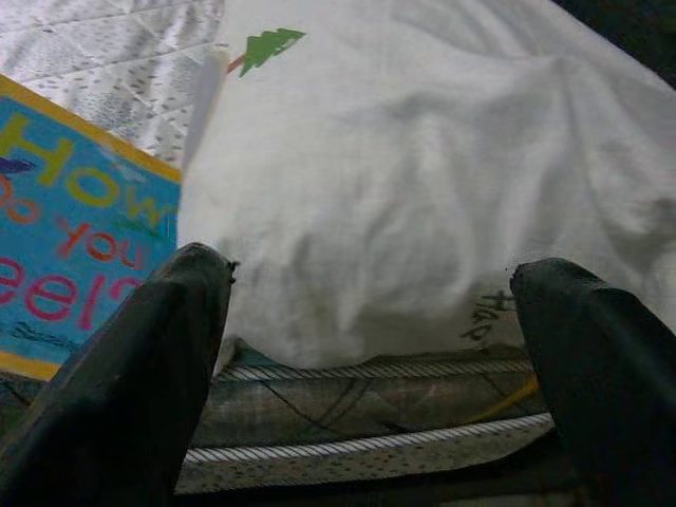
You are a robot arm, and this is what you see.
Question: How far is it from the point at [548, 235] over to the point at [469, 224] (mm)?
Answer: 42 mm.

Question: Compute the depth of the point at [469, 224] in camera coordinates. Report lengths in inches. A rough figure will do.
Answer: 9 in.

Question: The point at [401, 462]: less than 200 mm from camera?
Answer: No.

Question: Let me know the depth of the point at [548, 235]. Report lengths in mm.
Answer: 221 mm.

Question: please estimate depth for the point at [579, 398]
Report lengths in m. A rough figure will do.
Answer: 0.08 m.

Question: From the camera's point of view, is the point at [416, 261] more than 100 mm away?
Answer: Yes.

